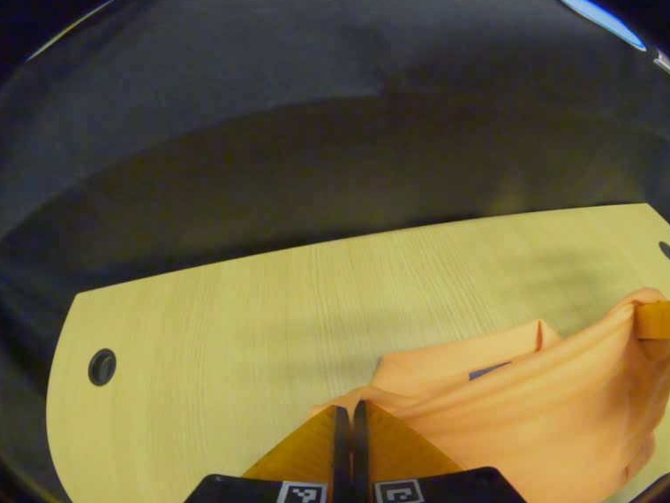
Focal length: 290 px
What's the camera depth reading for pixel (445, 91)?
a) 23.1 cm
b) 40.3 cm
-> a)
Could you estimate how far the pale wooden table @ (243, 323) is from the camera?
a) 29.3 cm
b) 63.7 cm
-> a)
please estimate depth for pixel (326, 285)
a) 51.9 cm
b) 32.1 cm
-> b)
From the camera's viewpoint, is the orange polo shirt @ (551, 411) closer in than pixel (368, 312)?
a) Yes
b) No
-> a)
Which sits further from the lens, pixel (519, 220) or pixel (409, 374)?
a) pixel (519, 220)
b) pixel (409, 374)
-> a)
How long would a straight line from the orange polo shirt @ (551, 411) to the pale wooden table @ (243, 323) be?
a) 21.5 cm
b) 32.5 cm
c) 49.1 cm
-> b)
